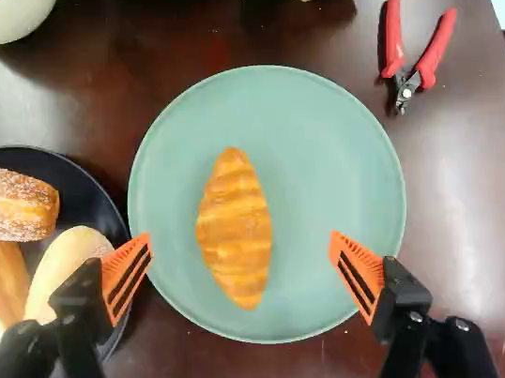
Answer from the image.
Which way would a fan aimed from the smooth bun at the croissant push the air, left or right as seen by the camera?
right
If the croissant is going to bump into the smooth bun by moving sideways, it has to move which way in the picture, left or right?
left
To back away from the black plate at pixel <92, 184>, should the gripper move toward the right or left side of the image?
right
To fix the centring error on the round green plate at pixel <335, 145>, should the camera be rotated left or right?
right
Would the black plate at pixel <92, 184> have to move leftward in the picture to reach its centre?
no
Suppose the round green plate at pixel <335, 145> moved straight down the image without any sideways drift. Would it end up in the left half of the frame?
no
